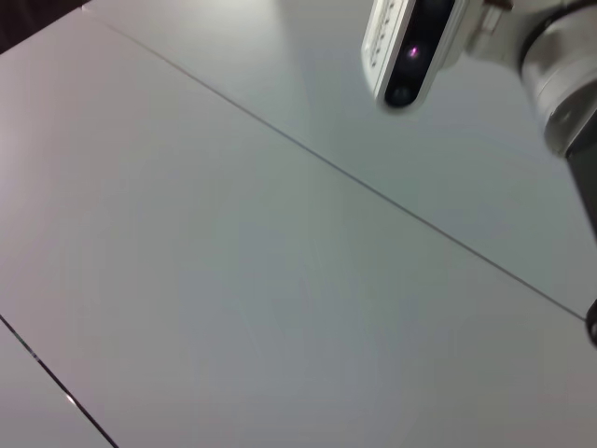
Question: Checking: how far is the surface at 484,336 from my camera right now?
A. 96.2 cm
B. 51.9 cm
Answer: B

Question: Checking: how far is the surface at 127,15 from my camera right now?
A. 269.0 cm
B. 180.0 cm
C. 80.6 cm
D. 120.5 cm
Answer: C

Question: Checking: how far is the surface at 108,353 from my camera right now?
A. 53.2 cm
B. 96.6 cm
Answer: A

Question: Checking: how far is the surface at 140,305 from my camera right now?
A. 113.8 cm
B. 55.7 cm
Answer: B

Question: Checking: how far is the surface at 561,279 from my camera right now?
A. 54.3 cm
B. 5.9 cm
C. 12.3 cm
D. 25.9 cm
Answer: A

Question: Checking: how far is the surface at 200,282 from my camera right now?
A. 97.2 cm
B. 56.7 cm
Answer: B

